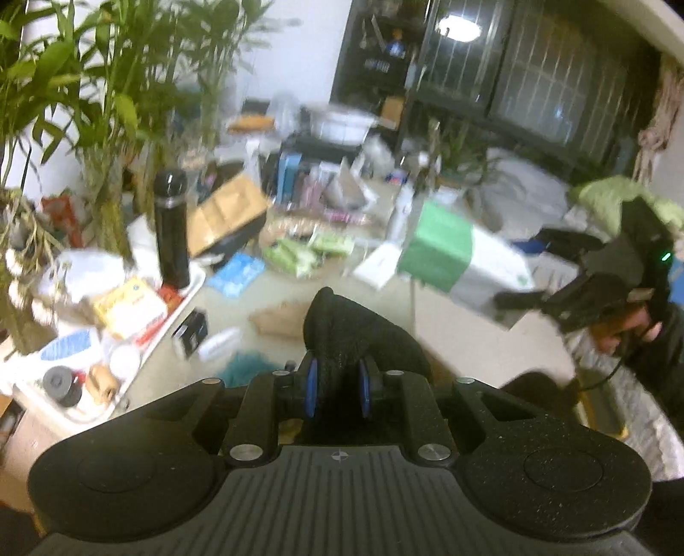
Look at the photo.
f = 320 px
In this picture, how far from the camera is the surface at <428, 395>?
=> Its depth is about 8.4 centimetres.
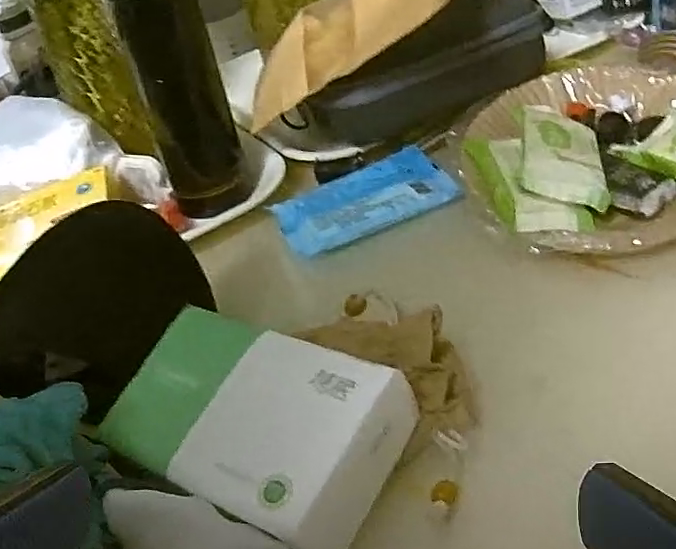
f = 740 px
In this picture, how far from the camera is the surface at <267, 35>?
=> Its depth is about 76.5 centimetres.
